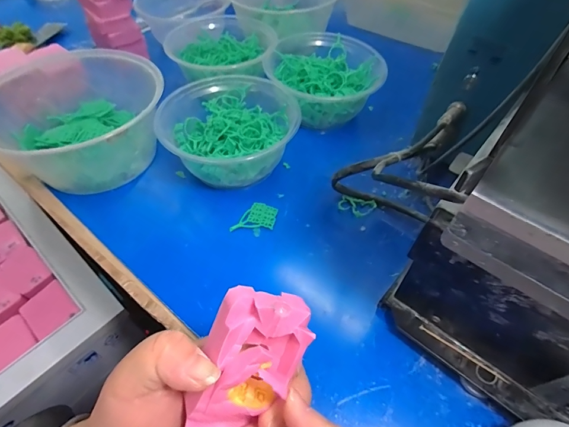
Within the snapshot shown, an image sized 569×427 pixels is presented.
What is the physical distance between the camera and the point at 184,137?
1.105 feet

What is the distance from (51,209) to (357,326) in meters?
0.297

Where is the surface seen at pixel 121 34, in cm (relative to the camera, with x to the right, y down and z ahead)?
(-21.3, -23.4, 44.7)

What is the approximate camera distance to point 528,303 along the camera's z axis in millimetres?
171

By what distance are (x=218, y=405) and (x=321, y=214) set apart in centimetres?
20.3

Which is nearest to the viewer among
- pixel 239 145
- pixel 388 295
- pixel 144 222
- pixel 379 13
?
pixel 388 295

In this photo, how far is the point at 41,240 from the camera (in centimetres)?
49.0

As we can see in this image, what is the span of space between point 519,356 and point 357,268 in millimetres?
123

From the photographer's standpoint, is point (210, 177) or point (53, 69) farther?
point (53, 69)

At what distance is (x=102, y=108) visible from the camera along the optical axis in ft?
1.250

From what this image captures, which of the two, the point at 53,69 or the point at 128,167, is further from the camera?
the point at 53,69

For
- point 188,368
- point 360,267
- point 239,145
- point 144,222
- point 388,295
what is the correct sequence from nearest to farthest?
point 188,368, point 388,295, point 360,267, point 239,145, point 144,222

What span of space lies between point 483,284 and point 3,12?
92.7cm

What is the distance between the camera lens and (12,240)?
505 millimetres

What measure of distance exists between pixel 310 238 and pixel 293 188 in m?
0.062

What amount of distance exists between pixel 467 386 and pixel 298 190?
213 mm

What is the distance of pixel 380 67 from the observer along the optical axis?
0.380 metres

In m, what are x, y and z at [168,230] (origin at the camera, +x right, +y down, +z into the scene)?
(-0.119, 0.018, 0.350)

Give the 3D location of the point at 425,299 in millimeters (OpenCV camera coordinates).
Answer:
(96, 59, 233)

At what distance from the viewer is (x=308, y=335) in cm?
16.9

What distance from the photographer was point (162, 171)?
0.366m

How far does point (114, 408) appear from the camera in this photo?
0.499 feet

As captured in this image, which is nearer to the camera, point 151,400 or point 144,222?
point 151,400
